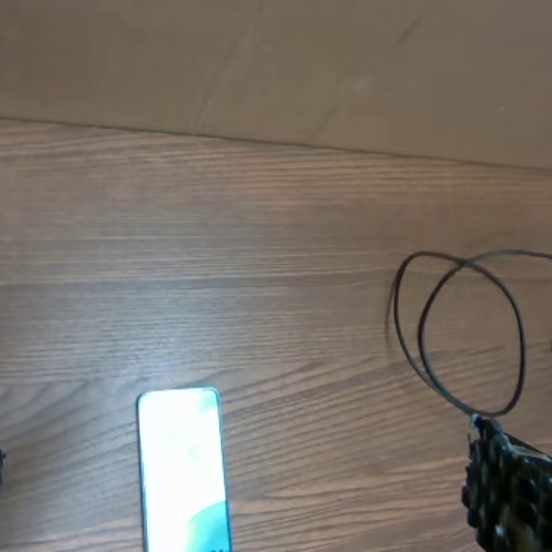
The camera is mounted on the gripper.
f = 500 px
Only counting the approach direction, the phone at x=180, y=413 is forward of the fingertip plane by 28 centimetres.
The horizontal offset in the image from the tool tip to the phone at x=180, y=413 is 5 centimetres left.
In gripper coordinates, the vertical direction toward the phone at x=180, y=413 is down.
